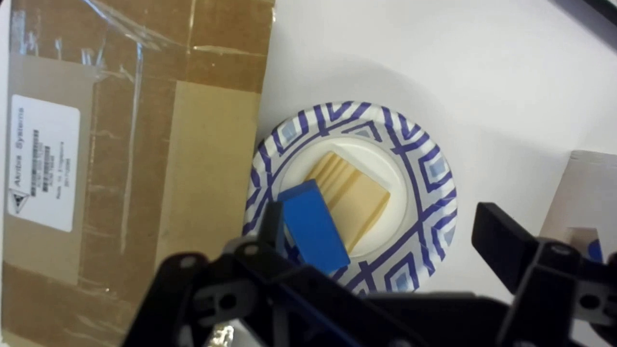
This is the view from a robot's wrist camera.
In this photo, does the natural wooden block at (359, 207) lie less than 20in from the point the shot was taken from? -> Yes.
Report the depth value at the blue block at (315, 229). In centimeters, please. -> Roughly 25.0cm.
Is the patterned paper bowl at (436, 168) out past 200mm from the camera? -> Yes.
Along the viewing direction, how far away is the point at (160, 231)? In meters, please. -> Roughly 0.212m.
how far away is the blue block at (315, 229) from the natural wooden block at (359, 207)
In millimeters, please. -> Roughly 46mm.
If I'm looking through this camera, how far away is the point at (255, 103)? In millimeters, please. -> Roughly 206mm.
